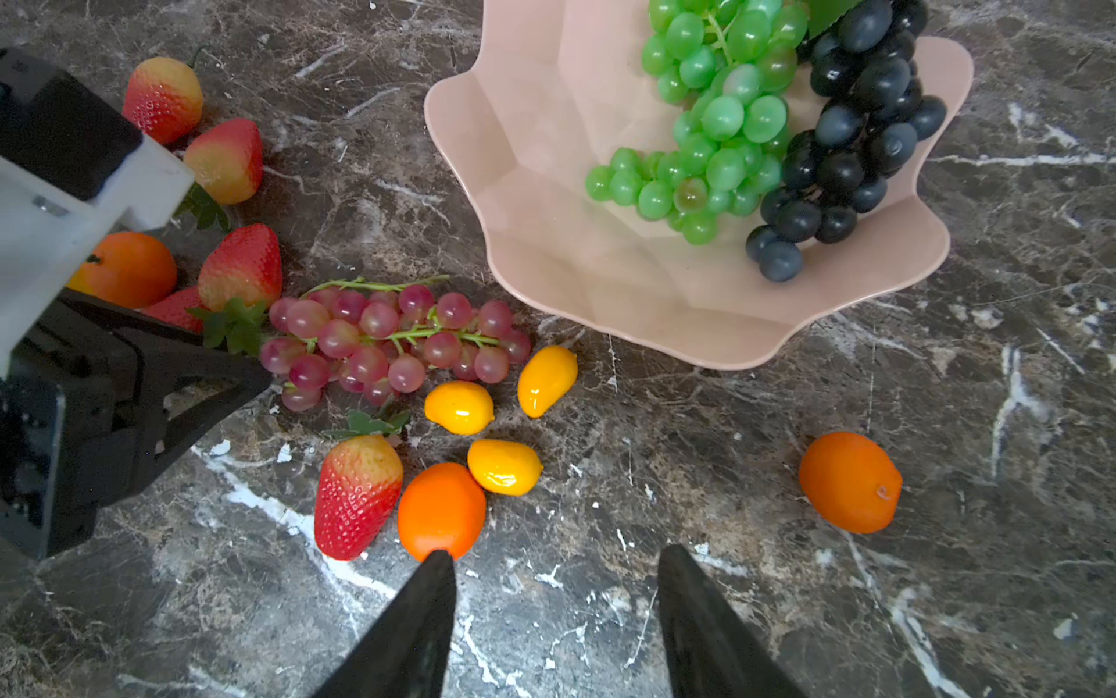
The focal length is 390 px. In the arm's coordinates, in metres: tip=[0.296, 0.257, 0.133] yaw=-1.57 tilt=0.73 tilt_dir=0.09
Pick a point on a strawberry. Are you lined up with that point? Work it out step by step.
Strawberry: pixel (222, 156)
Going straight down, the gripper lands at: (569, 505)
Error right in the picture ≈ -0.208 m
Error up in the picture ≈ 0.189 m
Picture right, in the arm's axes = (cos(yaw), sin(yaw)) = (cos(-1.57), sin(-1.57)) = (0.001, -1.000)
Picture up, in the arm's axes = (-sin(yaw), cos(yaw)) = (1.000, 0.001)
Move = error right · picture right + error up · picture up = -0.208 · (0.001, -1.000) + 0.189 · (1.000, 0.001) = (0.189, 0.208) m
New position = tip + move = (0.296, 0.257) + (0.189, 0.208) = (0.485, 0.465) m
Length of the move = √(0.189² + 0.208²) = 0.281 m
Lined up (within 0.02 m)? 0.281 ≥ 0.02, so no
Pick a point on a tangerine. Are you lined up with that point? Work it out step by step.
Tangerine: pixel (850, 478)
Going straight down, the gripper lands at: (569, 505)
Error right in the picture ≈ 0.131 m
Error up in the picture ≈ 0.015 m
Picture right, in the arm's axes = (cos(yaw), sin(yaw)) = (cos(-1.57), sin(-1.57)) = (0.001, -1.000)
Picture up, in the arm's axes = (-sin(yaw), cos(yaw)) = (1.000, 0.001)
Move = error right · picture right + error up · picture up = 0.131 · (0.001, -1.000) + 0.015 · (1.000, 0.001) = (0.015, -0.131) m
New position = tip + move = (0.296, 0.257) + (0.015, -0.131) = (0.311, 0.126) m
Length of the move = √(0.015² + (-0.131)²) = 0.132 m
Lined up (within 0.02 m)? 0.132 ≥ 0.02, so no
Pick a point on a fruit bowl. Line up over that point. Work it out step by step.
Fruit bowl: pixel (555, 98)
Going straight down, the gripper lands at: (569, 505)
Error right in the picture ≈ -0.006 m
Error up in the picture ≈ 0.223 m
Picture right, in the arm's axes = (cos(yaw), sin(yaw)) = (cos(-1.57), sin(-1.57)) = (0.001, -1.000)
Picture up, in the arm's axes = (-sin(yaw), cos(yaw)) = (1.000, 0.001)
Move = error right · picture right + error up · picture up = -0.006 · (0.001, -1.000) + 0.223 · (1.000, 0.001) = (0.223, 0.006) m
New position = tip + move = (0.296, 0.257) + (0.223, 0.006) = (0.519, 0.263) m
Length of the move = √(0.223² + 0.006²) = 0.223 m
Lined up before the move (within 0.02 m)? 0.223 ≥ 0.02, so no
